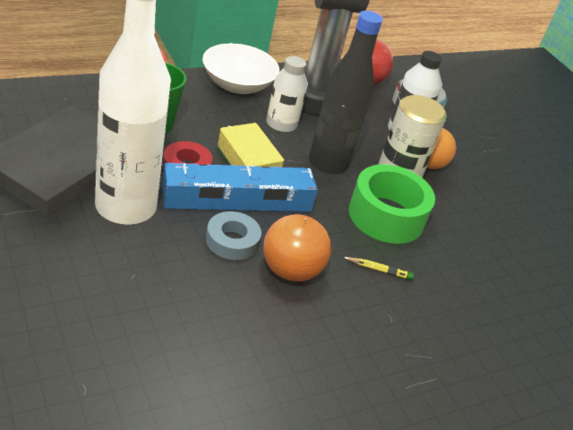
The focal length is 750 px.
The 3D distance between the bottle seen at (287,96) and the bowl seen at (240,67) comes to 6.7 in.
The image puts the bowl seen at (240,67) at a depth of 48.2 in.
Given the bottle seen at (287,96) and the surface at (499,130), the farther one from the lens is the surface at (499,130).
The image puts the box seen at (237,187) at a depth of 37.4 in.
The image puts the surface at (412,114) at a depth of 39.4 in.
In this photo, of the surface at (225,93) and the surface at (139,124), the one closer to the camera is the surface at (139,124).
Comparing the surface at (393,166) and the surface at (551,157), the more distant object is the surface at (551,157).
